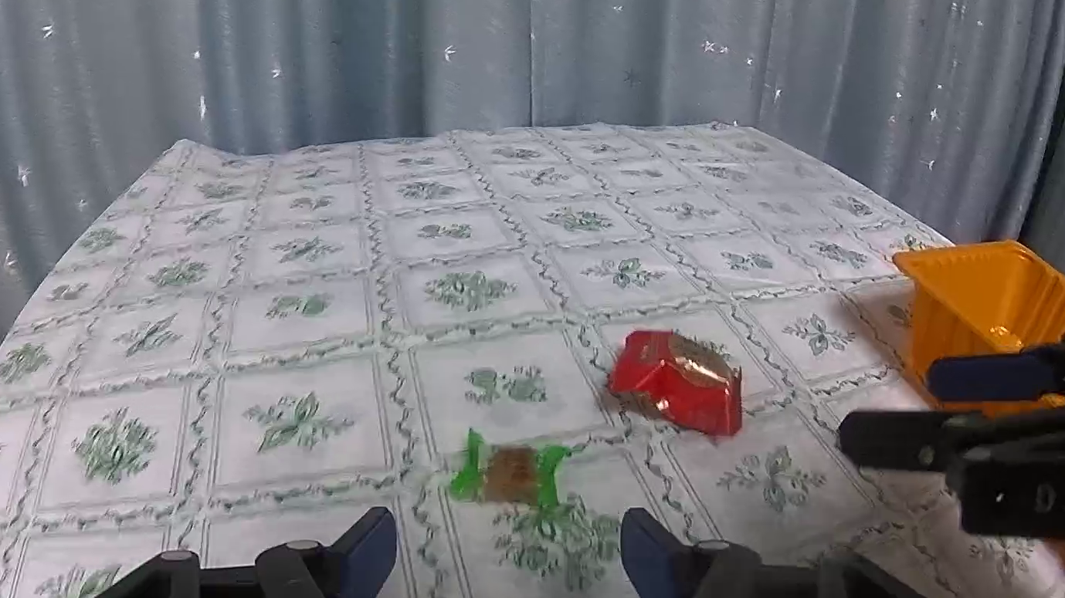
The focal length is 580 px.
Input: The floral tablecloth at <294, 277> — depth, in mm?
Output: approximately 354 millimeters
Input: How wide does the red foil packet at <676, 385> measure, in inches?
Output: approximately 1.6 inches
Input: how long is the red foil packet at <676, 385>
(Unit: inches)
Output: approximately 2.5 inches
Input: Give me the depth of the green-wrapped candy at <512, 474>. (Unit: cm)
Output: approximately 23.9 centimeters
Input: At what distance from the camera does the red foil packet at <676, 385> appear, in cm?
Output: approximately 25.2 centimeters
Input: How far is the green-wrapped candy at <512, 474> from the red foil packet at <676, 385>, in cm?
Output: approximately 8.3 centimeters
